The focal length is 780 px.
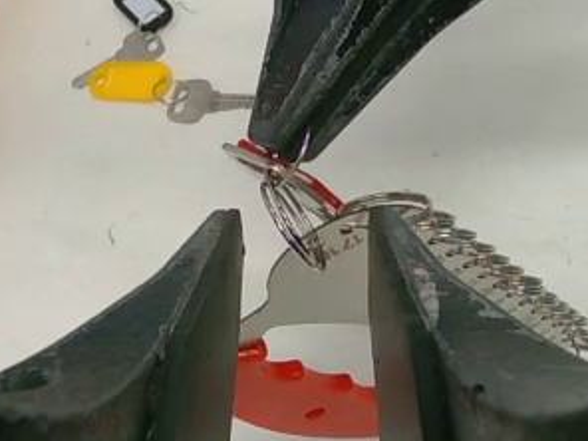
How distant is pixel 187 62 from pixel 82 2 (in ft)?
0.298

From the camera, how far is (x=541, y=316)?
186 mm

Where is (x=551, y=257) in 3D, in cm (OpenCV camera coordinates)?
(9.9, 1.4, 29.8)

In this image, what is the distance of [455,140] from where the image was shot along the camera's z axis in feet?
1.090

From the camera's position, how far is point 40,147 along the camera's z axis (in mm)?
396

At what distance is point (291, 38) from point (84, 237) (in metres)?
0.237

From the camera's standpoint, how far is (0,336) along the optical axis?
0.353m

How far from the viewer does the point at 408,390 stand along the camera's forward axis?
8.8cm

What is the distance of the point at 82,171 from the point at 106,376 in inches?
12.59

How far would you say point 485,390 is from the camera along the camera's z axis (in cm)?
6.8

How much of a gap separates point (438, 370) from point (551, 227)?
0.241 m

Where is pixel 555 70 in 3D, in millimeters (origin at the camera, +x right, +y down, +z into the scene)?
(115, -66, 333)

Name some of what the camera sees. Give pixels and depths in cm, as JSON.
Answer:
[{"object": "red key", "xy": [306, 402], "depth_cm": 23.5}]

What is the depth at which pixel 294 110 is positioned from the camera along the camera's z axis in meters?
0.147

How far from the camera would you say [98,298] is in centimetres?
34.7

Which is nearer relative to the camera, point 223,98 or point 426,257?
point 426,257

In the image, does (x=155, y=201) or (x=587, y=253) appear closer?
(x=587, y=253)

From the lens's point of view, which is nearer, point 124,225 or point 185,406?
point 185,406
